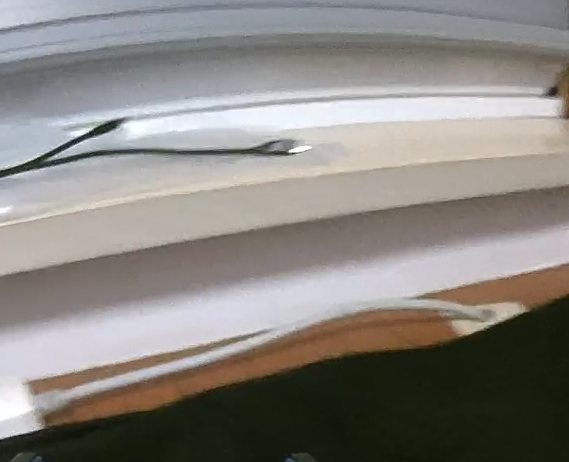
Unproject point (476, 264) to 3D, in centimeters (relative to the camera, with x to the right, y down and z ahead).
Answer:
(15.5, 2.3, 46.3)

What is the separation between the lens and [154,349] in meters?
0.362

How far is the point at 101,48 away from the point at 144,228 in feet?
0.456

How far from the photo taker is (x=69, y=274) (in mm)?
331

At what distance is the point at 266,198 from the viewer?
1.064ft

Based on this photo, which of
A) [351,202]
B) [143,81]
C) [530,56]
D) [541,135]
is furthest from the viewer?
[530,56]

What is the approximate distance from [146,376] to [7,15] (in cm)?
24.2

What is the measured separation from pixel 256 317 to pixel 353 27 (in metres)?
0.227

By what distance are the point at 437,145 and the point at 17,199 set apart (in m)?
0.281

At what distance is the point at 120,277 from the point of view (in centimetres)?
34.5

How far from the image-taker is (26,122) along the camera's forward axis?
0.371 metres

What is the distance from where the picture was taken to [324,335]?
38.7 centimetres

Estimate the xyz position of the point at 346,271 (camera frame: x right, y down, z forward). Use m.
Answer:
(0.043, 0.027, 0.412)

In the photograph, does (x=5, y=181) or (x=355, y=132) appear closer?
(x=5, y=181)

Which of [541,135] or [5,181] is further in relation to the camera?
[541,135]

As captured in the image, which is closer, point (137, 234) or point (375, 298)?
point (137, 234)

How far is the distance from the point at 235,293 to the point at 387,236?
11.8 centimetres

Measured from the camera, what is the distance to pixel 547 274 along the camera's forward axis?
1.606 feet

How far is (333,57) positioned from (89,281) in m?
0.259

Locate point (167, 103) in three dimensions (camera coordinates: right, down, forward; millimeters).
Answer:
(-80, -92, 415)

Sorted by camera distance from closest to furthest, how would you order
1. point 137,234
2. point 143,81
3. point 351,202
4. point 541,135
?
point 137,234 < point 351,202 < point 143,81 < point 541,135

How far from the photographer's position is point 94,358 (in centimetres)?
34.7

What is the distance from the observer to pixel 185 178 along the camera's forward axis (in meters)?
0.323
